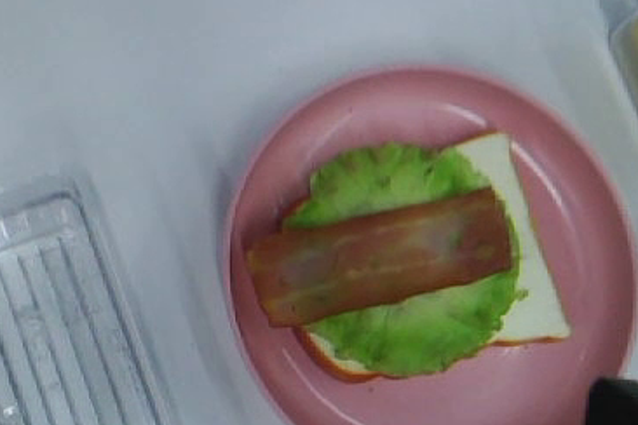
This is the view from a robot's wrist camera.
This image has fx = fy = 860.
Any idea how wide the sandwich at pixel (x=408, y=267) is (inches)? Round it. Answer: I'd put it at 6 in.
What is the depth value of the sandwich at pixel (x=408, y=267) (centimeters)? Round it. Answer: 41 cm, roughly.
